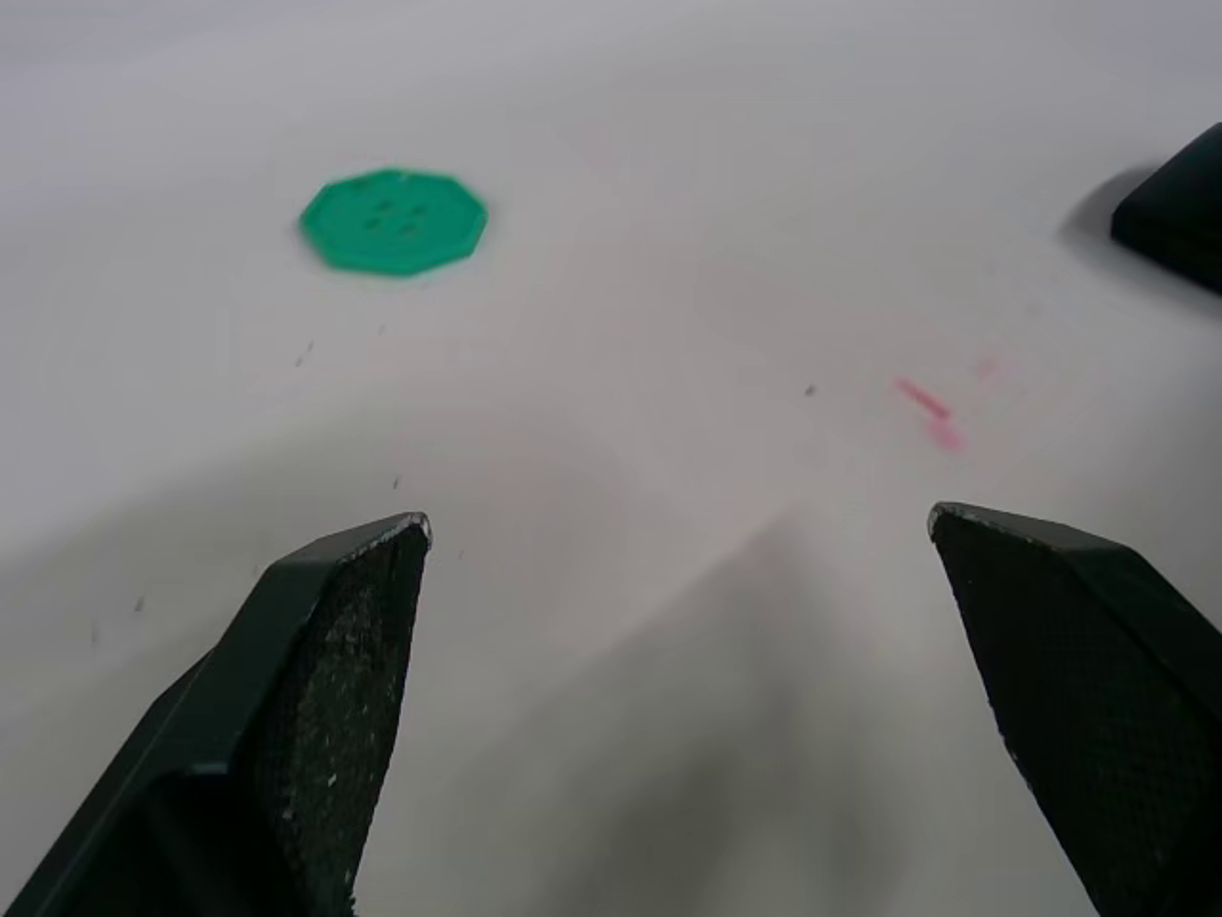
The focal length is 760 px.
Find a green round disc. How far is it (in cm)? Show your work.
Pixel: (392, 220)
Edges: (303, 211), (479, 233)
Span in pixels = √((479 - 303)² + (233 - 211)²) = 177 px
Physical span ≈ 4.7 cm
Distance = focal length × physical span / span in pixels = 760 × 4.7 / 177 = 20.2 cm
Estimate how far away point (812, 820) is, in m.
0.105
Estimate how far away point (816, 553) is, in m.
0.137
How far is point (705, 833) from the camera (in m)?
0.104
